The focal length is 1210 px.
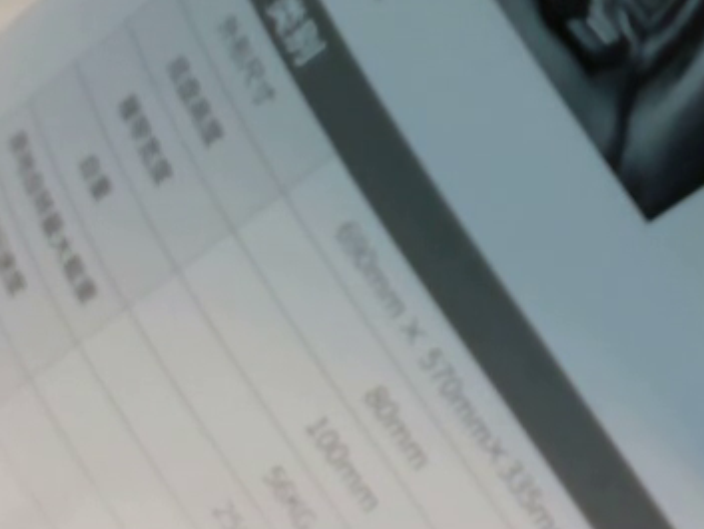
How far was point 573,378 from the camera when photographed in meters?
0.123

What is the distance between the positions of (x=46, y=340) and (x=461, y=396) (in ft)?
0.170

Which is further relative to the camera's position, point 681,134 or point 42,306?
point 42,306

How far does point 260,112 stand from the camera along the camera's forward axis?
0.137m

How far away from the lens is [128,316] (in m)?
0.143

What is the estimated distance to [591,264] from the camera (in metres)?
0.121

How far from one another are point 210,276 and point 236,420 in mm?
16

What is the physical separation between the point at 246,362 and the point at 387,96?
0.111ft

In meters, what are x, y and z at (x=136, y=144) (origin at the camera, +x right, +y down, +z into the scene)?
(-0.025, -0.014, 0.143)

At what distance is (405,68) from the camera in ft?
0.423

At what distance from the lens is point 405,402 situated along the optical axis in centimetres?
12.9

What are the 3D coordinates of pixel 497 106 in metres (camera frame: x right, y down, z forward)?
(0.015, -0.016, 0.124)

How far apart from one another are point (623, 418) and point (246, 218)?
0.047m

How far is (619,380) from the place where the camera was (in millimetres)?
121

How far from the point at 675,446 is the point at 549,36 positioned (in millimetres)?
43

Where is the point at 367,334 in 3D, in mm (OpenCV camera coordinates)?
(2, 8, 131)

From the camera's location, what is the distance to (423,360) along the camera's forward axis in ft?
0.419

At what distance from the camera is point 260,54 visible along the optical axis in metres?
0.137

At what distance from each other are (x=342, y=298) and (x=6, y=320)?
0.143 ft
